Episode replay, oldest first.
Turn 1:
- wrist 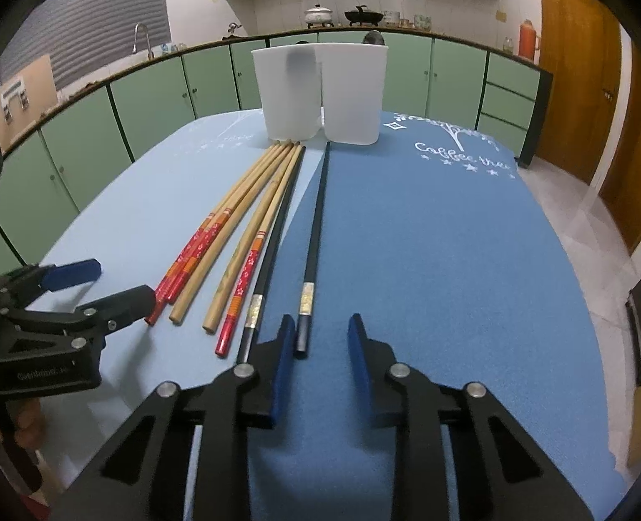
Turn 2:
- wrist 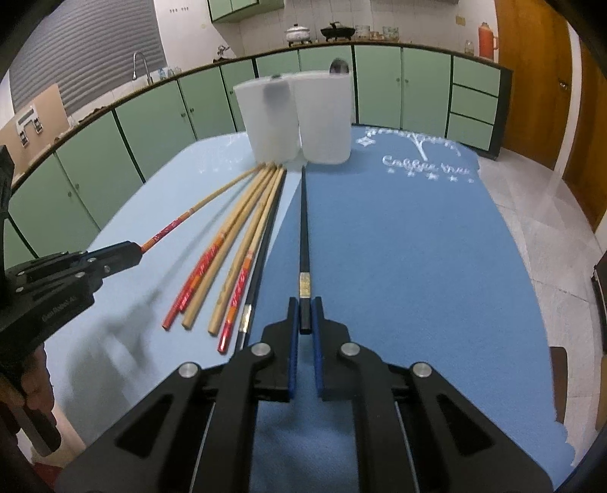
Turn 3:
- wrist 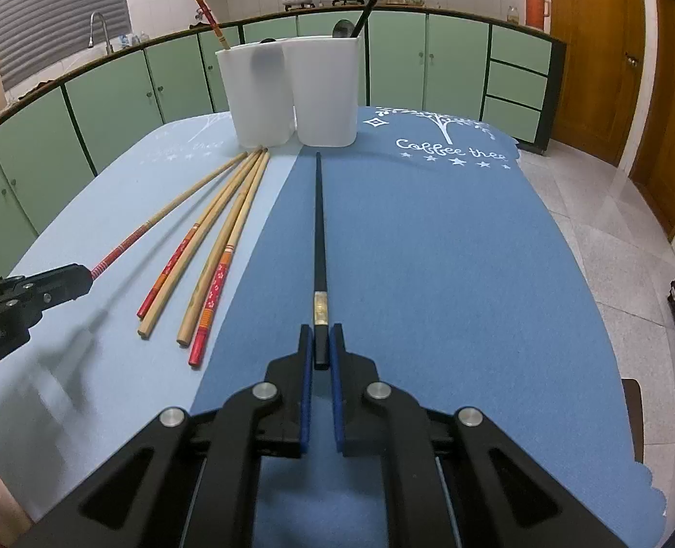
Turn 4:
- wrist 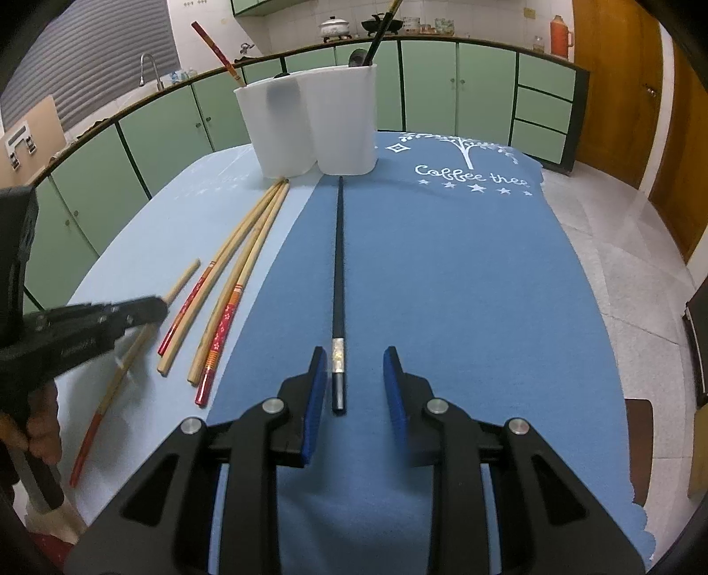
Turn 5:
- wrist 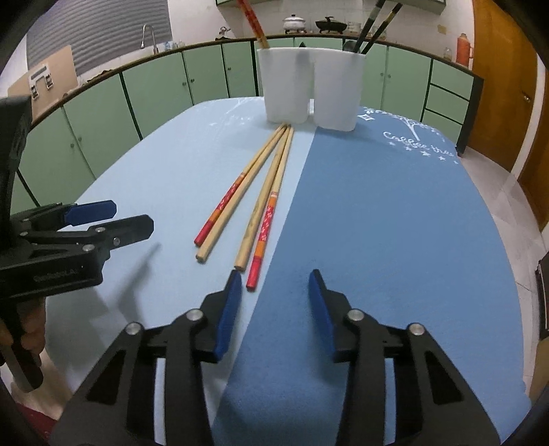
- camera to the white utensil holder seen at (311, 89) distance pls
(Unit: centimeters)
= 25.7
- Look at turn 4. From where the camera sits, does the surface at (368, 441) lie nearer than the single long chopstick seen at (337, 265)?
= yes
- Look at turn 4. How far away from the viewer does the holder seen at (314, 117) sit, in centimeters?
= 23.7
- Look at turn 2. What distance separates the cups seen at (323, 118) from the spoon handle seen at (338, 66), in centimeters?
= 8.6
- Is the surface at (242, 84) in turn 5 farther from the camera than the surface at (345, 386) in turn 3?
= yes
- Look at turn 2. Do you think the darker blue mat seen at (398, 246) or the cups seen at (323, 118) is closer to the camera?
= darker blue mat
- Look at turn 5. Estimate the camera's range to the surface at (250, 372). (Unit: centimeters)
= 9.2
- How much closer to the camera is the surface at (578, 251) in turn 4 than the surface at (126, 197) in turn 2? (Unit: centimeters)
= 28.2
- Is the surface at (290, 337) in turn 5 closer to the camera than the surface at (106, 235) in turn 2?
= yes
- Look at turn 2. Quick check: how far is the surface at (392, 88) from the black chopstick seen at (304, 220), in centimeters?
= 175.8
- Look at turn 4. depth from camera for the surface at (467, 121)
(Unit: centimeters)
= 139.9
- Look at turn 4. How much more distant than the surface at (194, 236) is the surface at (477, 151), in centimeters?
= 6.6
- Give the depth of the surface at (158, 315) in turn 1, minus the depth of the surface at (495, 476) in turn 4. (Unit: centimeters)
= 7.3
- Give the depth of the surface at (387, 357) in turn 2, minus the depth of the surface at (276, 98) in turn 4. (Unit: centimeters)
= -9.0
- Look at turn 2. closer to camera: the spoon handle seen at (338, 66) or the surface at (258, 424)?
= surface at (258, 424)
